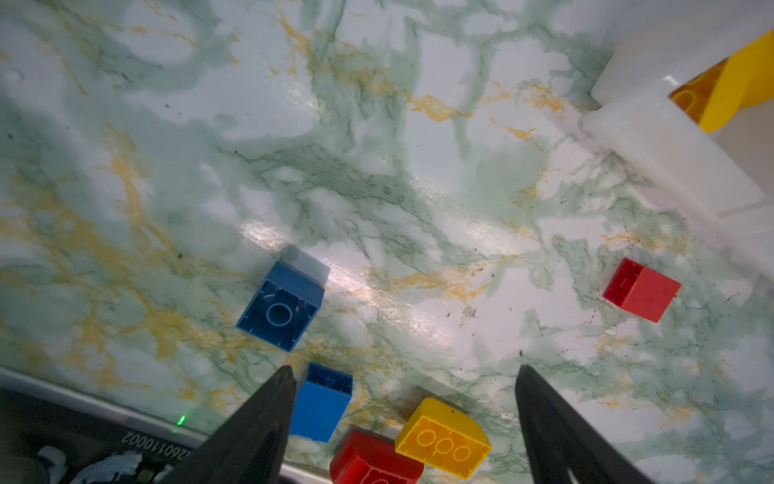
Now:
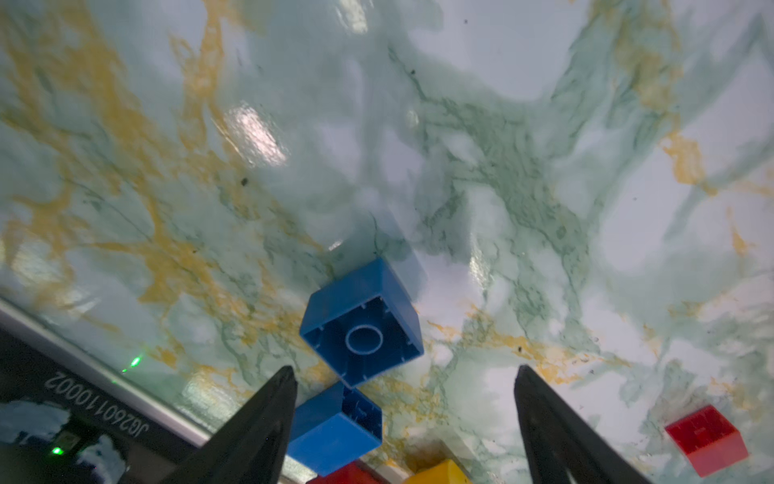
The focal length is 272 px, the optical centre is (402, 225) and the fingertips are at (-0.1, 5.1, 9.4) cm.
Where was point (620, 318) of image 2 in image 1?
[479, 225]
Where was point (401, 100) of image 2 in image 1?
[238, 168]
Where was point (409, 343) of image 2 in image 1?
[312, 306]
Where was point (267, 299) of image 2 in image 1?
[229, 324]
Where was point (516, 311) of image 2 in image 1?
[397, 256]
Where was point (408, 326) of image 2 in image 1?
[307, 296]
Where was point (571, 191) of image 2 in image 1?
[373, 163]
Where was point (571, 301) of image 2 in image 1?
[431, 230]
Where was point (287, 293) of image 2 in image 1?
[239, 314]
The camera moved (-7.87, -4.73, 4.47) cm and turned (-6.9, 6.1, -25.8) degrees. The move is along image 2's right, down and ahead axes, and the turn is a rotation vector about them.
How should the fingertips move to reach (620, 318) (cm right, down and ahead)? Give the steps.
In image 1: (479, 225)
Lens distortion: small
Without the rotation = (479, 225) rotated by (6.9, -6.1, 25.8) degrees = (449, 220)
Shift in x = 449 - 620 = -171 px
Pixels from centre = 449 - 402 = 47 px
Depth = (focal length * move right - pixels from centre * move ahead) / shift = (272 * (-7.87) - 47 * 4.47) / (-171) = (-2140.64 - 210.09) / (-171) = -2350.73 / (-171) = 13.7 cm
Right of the camera ≈ 11.0 cm
Down from the camera ≈ 4.5 cm
Offset = (right, down, depth) - fingertips = (11.0, 4.5, 13.7) - (-0.1, 5.1, 9.4) = (11.1, -0.6, 4.3) cm
Would the fingertips close on that exact spot? no
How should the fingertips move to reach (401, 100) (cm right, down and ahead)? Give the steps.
In image 1: (238, 168)
Lens distortion: small
Without the rotation = (238, 168) rotated by (6.9, -6.1, 25.8) degrees = (242, 47)
Shift in x = 242 - 401 = -159 px
Pixels from centre = 242 - 402 = -160 px
Depth = (focal length * move right - pixels from centre * move ahead) / shift = (272 * (-7.87) - (-160) * 4.47) / (-159) = (-2140.64 - (-715.2)) / (-159) = -1425.44 / (-159) = 9.0 cm
Right of the camera ≈ 0.0 cm
Down from the camera ≈ -3.8 cm
Offset = (right, down, depth) - fingertips = (0.0, -3.8, 9.0) - (-0.1, 5.1, 9.4) = (0.1, -8.9, -0.4) cm
Would the fingertips close on that exact spot? no
